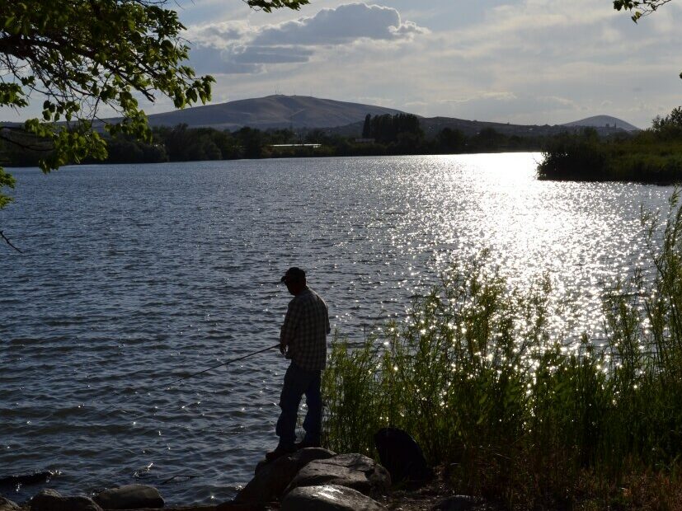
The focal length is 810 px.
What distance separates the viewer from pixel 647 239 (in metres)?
12.3

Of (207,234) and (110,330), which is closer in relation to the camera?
(110,330)

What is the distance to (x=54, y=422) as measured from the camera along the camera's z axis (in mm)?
16455

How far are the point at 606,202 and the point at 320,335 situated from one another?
190 ft

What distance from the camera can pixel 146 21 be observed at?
9.73 m

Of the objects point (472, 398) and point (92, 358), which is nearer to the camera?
point (472, 398)

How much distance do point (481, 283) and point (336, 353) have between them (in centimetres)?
282

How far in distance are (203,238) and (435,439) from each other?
126 ft

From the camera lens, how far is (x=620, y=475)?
8474mm

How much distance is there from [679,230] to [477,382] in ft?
12.5

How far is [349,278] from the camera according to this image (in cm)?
3238

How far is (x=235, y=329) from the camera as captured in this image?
943 inches

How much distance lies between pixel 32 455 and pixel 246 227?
128 feet

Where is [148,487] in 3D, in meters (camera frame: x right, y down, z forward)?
(-2.83, 3.40, 12.00)

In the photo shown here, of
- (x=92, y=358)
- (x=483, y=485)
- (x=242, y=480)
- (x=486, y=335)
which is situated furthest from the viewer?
(x=92, y=358)

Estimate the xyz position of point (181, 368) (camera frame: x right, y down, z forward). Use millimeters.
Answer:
(-3893, 2742, 19910)

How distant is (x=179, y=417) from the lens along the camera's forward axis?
16.6 m

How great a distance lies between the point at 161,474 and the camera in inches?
541

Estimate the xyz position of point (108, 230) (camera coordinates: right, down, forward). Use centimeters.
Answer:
(-1507, -163, 5317)

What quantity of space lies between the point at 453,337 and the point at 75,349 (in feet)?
45.1

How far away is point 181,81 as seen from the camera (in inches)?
393

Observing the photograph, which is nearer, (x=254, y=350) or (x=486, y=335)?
(x=486, y=335)

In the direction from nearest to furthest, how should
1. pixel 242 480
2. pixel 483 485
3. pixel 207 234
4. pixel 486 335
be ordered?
pixel 483 485
pixel 486 335
pixel 242 480
pixel 207 234
